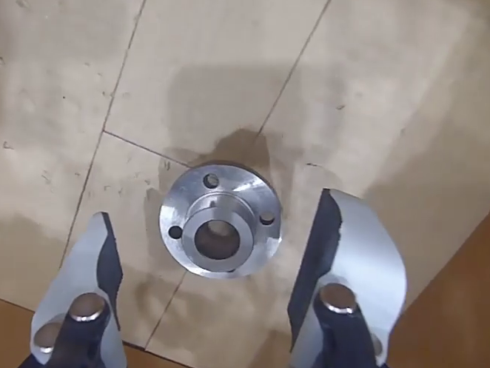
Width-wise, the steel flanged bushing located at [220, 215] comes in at 5 centimeters.
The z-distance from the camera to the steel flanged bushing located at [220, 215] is 15 centimeters.
